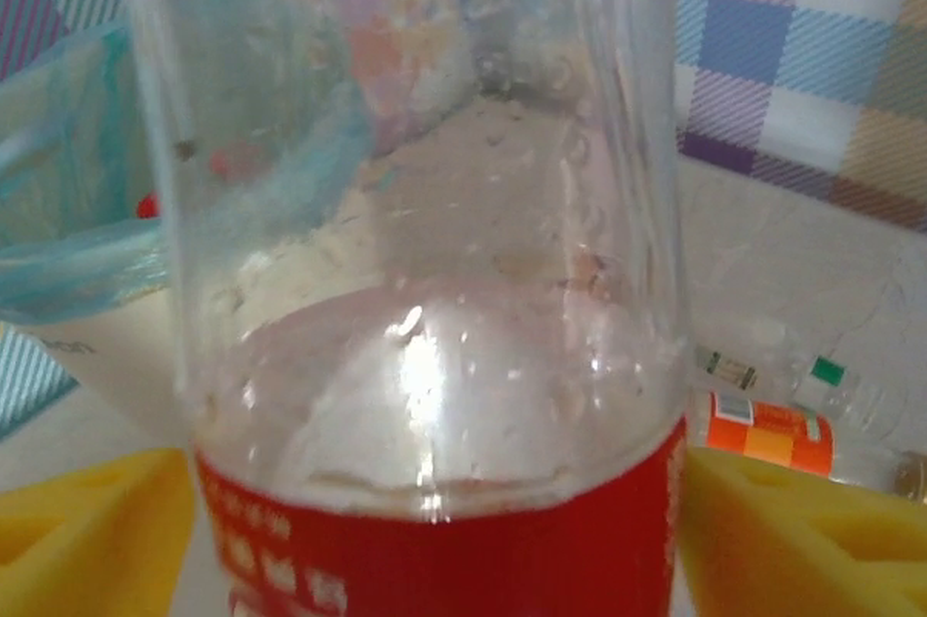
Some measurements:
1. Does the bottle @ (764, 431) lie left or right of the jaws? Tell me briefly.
I'd say right.
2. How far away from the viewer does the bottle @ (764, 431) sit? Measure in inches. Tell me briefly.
Estimated at 15.8 inches.
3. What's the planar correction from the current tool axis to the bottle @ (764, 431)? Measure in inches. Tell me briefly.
Move the gripper 8.9 inches right and 8.3 inches down.
